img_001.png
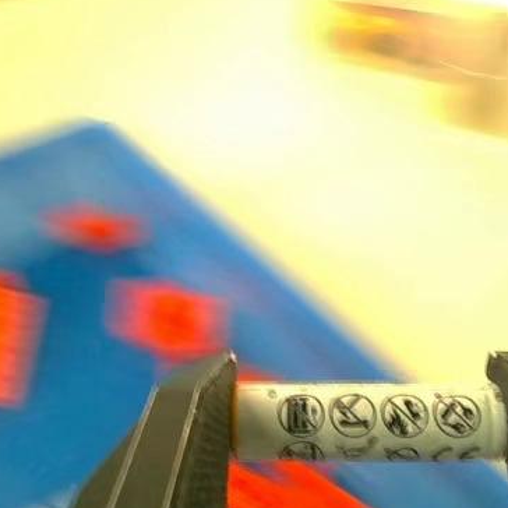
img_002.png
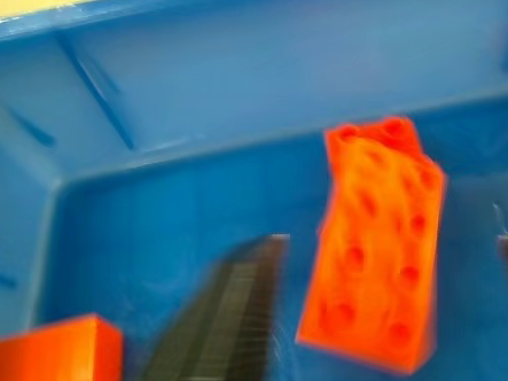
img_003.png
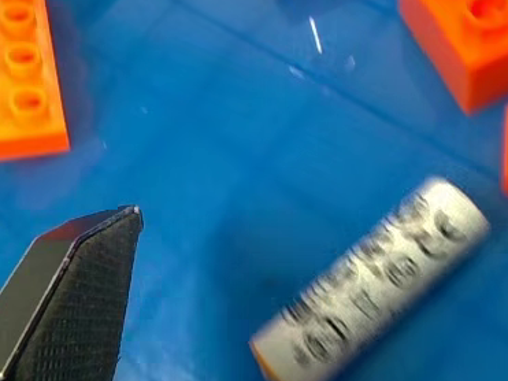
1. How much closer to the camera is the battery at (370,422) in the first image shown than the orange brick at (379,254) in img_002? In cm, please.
4.0
